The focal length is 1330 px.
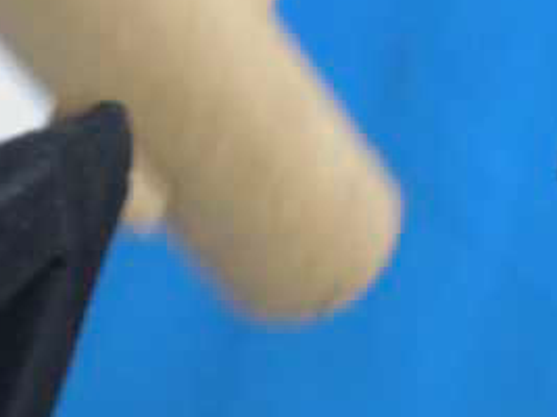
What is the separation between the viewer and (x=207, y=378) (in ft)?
1.268

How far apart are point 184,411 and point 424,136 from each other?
157 mm

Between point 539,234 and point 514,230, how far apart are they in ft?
0.049

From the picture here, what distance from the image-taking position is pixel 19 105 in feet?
1.202

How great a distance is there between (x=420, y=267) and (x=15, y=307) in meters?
0.327

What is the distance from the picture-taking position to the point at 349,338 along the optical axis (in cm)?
42.8

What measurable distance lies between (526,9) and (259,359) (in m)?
0.228

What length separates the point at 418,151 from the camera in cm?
47.9

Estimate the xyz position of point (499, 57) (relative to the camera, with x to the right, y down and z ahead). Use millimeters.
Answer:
(89, -61, 531)

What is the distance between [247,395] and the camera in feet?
1.295

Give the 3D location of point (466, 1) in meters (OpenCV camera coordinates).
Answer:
(0.075, -0.083, 0.527)

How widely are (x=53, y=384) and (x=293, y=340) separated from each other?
0.886ft

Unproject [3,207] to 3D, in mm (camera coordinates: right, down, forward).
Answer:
(-26, 0, 126)

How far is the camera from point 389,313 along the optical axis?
44.4cm

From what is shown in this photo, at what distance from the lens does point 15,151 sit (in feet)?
0.465

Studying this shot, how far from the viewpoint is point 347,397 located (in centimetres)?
42.1

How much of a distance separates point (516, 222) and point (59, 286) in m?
0.378

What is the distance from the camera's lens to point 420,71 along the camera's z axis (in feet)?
1.620
